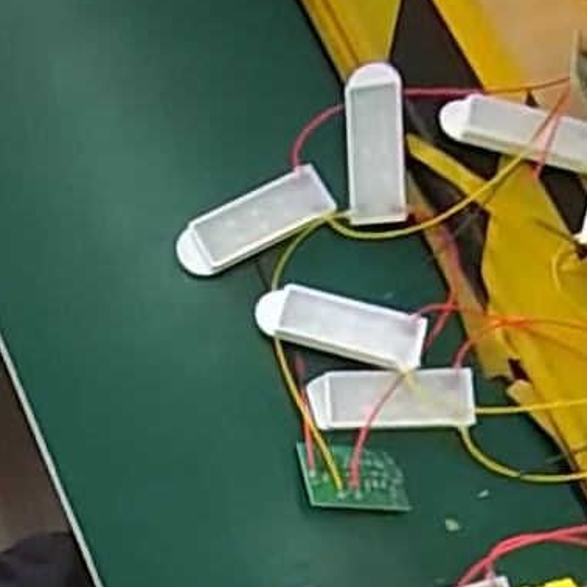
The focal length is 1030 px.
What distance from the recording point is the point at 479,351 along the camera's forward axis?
1.194 ft

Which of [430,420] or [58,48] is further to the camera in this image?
[58,48]

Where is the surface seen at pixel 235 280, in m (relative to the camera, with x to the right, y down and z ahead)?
(-0.021, -0.005, 0.370)

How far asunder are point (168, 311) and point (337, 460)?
0.082 m

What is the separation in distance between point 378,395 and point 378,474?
28mm

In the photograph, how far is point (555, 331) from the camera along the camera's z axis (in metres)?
0.355

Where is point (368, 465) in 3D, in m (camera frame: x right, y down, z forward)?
(0.025, 0.058, 0.345)

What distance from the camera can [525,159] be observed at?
0.363 meters

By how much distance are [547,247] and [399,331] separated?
0.058m

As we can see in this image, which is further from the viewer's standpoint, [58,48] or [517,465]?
[58,48]

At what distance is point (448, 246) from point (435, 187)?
0.025m

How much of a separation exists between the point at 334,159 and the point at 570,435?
0.128 metres

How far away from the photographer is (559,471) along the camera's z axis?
34.5cm

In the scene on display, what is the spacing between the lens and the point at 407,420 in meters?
0.354

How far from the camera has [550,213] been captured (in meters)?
0.364

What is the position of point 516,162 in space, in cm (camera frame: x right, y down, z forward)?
(7.6, -4.5, 36.3)

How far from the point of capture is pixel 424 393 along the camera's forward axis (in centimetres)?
35.7

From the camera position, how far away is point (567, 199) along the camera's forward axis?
377 millimetres

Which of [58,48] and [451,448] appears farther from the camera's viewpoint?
[58,48]

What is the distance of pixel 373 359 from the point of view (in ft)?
1.173

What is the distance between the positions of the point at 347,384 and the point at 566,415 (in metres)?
0.073
